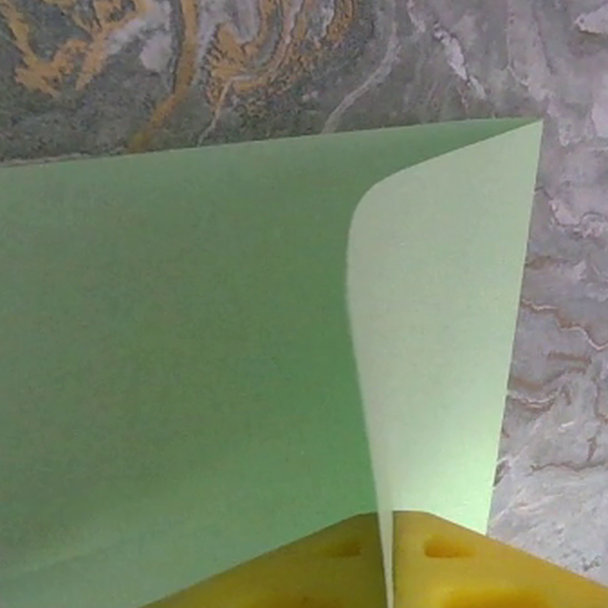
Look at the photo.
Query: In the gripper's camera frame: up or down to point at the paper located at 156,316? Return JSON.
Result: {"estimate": "up"}
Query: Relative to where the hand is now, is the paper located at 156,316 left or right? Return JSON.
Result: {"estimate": "left"}
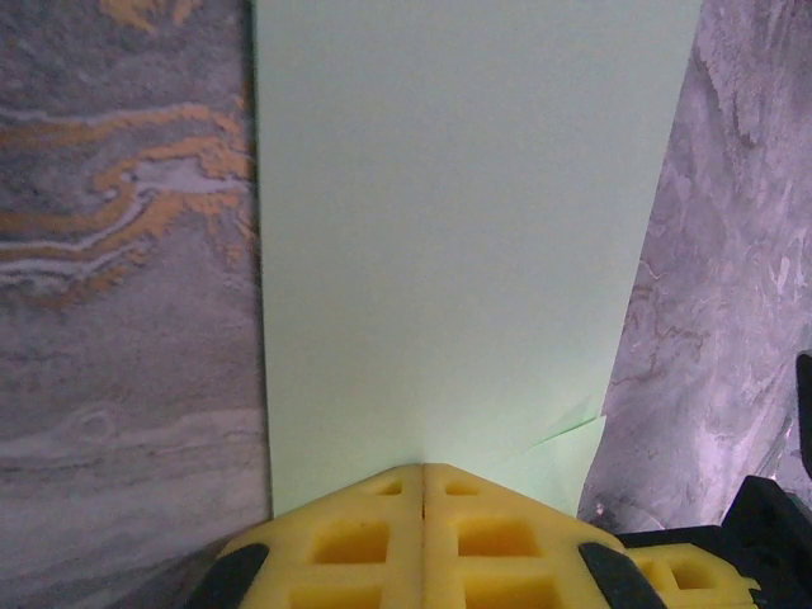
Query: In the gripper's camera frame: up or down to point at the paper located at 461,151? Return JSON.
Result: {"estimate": "up"}
